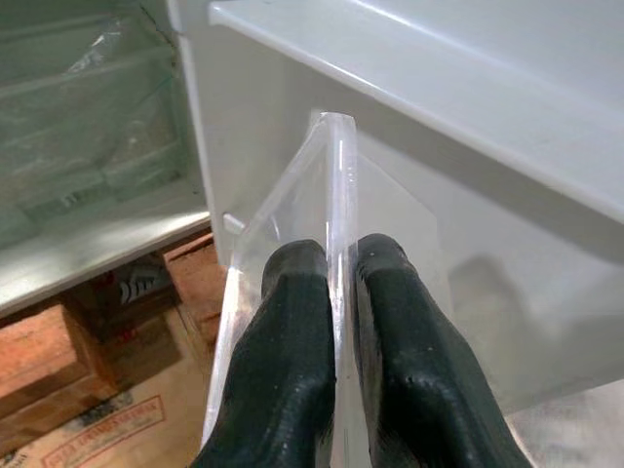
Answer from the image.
> What depth does the camera see the spot at (162, 142) at? Report lengths in inches. Tell me briefly.
22.4 inches, roughly.
> Where along the depth axis is the spot at (107, 259), counting from the camera? Report lengths in inches. Tell me briefly.
21.5 inches or so.
> What's the difference between how far the spot at (128, 137) is and how far the spot at (65, 116) is from the camera? Report lengths in inches. Tell me briefly.
Estimated 3.1 inches.
> Let me know the depth of the spot at (62, 243). Report lengths in inches. Tell me briefly.
Its depth is about 21.5 inches.
> Report the depth value at the spot at (71, 209). Report lengths in inches. Tell me briefly.
The spot at (71, 209) sits about 22.1 inches away.
> Quick check: how far is the spot at (107, 259) from the spot at (62, 243)? Report lengths in inches. Tell me briefly.
Estimated: 2.6 inches.
> Does the spot at (27, 385) lie beyond 10 inches of the camera? Return a boolean.
true
